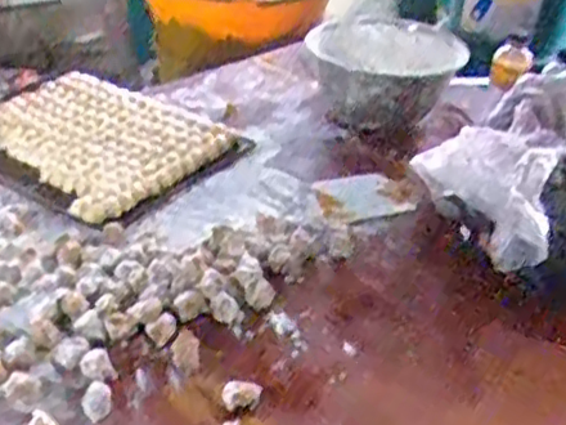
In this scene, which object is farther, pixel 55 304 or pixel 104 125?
pixel 104 125

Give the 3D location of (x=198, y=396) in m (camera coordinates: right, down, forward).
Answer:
(-0.086, 0.187, 0.801)

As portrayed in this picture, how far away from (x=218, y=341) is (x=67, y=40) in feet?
5.434

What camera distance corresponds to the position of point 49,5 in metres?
2.204

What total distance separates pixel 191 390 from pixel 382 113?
61.2 cm

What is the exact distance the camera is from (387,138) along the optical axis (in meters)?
1.263

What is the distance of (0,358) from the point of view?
2.632 ft

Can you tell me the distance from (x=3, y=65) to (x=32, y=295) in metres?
1.509

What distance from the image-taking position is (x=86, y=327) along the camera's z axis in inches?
33.59

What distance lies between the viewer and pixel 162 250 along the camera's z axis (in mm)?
961

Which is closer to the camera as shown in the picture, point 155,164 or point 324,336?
point 324,336

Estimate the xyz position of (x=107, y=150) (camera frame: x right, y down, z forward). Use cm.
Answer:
(-26.8, -9.5, 119.5)

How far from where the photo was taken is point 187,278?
3.007 ft

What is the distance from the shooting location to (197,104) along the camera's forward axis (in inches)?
54.10

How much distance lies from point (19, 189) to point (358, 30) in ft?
2.291

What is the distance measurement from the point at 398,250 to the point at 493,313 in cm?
18.0

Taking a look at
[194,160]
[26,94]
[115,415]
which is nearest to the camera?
[115,415]

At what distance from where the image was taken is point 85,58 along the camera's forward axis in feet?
7.616

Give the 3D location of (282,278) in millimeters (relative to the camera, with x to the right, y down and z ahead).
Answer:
(-1, 82, 975)

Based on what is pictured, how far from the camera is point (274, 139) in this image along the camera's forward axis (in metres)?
1.294

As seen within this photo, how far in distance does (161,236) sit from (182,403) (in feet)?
0.887

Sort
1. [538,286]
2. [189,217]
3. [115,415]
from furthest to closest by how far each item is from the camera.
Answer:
[189,217] > [538,286] > [115,415]

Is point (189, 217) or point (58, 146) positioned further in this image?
point (58, 146)
